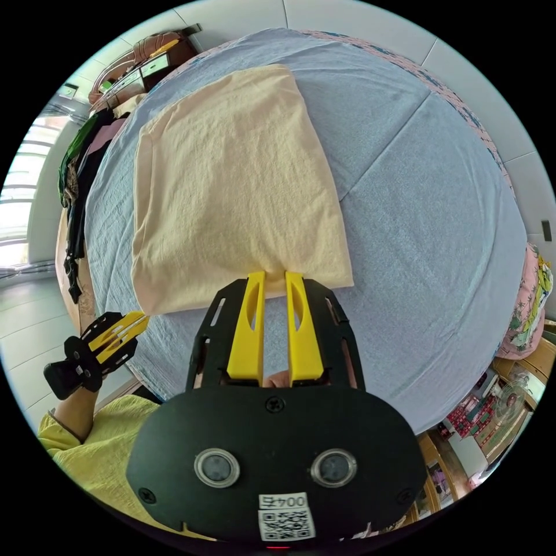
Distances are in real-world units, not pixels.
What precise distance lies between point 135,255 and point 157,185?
0.098 meters

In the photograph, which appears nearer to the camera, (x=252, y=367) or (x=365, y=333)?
(x=252, y=367)

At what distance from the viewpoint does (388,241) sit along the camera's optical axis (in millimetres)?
152

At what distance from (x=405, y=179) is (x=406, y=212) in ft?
0.147

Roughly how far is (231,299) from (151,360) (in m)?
0.270

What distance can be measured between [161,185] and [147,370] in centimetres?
32.1

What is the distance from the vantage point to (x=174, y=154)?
149 millimetres

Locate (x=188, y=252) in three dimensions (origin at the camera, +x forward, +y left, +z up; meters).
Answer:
(0.158, 0.099, 0.032)

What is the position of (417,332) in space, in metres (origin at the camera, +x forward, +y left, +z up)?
(0.156, -0.177, -0.065)

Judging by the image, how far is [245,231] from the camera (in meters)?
0.157

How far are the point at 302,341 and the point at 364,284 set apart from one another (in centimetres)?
12.2

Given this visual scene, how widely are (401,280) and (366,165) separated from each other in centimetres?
13.9

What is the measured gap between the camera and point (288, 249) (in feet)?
0.512

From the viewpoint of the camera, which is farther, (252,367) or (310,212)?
(310,212)

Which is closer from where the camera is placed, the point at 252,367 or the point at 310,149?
the point at 252,367

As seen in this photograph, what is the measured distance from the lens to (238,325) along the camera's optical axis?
78mm

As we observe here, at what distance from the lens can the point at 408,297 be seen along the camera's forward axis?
154mm

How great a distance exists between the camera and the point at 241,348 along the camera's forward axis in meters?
0.068

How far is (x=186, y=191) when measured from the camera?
0.504 feet

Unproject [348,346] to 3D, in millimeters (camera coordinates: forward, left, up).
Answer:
(69, -33, -31)

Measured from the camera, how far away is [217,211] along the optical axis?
0.506ft
